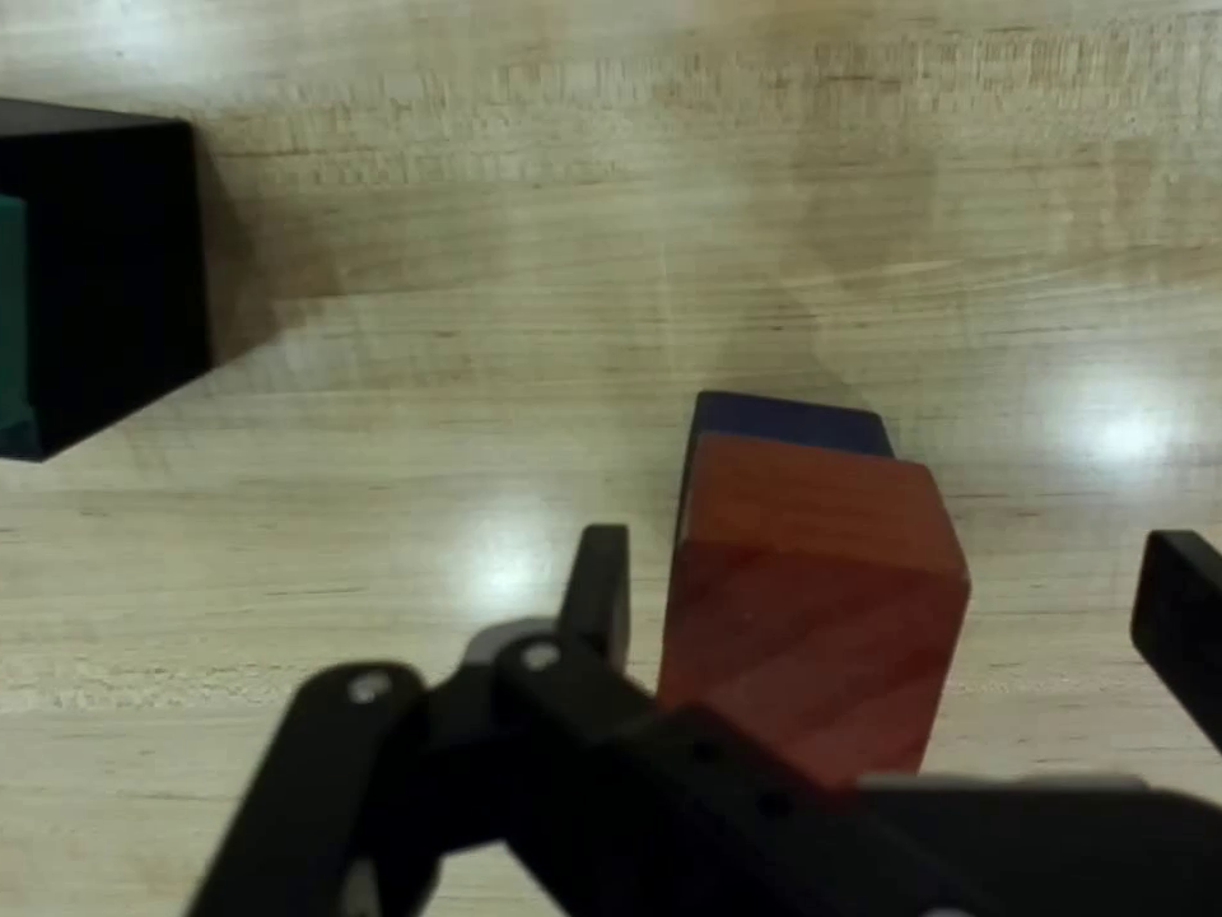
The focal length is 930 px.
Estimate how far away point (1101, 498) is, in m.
0.26
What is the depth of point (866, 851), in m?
0.07
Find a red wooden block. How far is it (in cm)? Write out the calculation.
Position in the image: (816, 625)
Edge pixels: (669, 588), (955, 639)
Size in pixels = √((955 − 669)² + (639 − 588)²) = 291 px
Actual size ≈ 5.0 cm
Depth = focal length × actual size ÷ size in pixels = 930 × 5.0 ÷ 291 = 16.0 cm
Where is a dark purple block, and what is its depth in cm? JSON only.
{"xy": [791, 422], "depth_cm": 23.4}
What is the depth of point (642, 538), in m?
0.27
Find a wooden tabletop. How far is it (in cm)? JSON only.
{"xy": [1045, 610], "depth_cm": 27.1}
